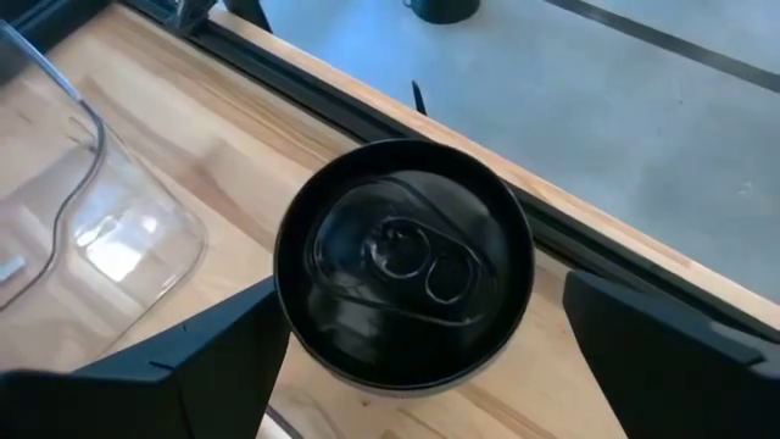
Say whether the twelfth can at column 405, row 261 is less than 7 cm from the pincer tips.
yes
